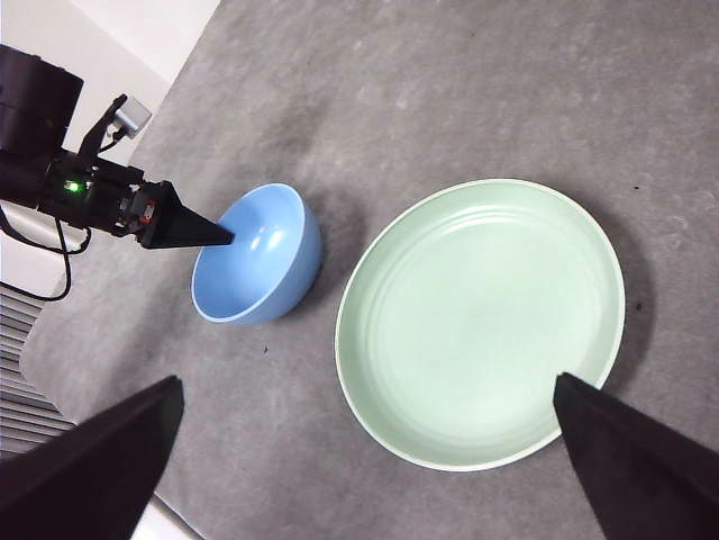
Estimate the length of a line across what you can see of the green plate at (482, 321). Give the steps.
Real size ~ 19.4 cm
Opposite edges: (376, 441), (580, 207)
Apparent size = sqrt((580 - 376)**2 + (441 - 207)**2) = 310 px
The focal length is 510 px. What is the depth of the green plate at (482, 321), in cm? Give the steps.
Distance from the camera = focal length * real size / apparent size = 510 * 19.4 / 310 = 31.9 cm
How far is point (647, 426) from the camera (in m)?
0.09
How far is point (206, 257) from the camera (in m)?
0.48
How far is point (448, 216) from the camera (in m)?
0.38
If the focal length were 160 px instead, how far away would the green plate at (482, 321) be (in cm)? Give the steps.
Distance from the camera = focal length * real size / apparent size = 160 * 19.4 / 310 = 10.0 cm
